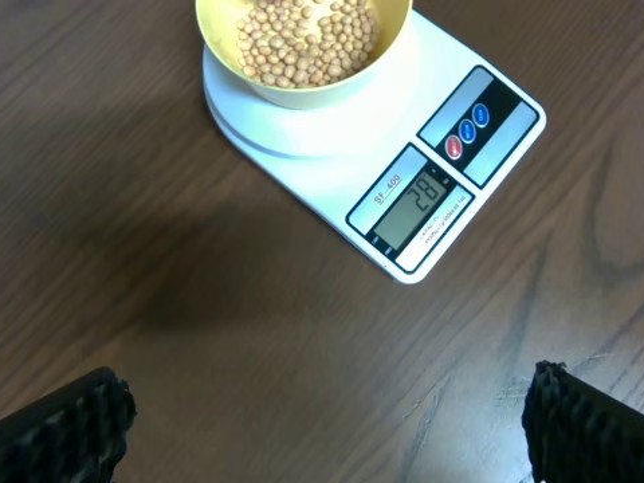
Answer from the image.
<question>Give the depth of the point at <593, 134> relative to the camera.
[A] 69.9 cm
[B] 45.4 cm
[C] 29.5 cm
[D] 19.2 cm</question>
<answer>[C]</answer>
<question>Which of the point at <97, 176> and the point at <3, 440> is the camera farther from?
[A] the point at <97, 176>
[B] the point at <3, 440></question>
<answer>[A]</answer>
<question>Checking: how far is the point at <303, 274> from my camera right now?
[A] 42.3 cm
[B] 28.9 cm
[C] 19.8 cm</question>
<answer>[B]</answer>
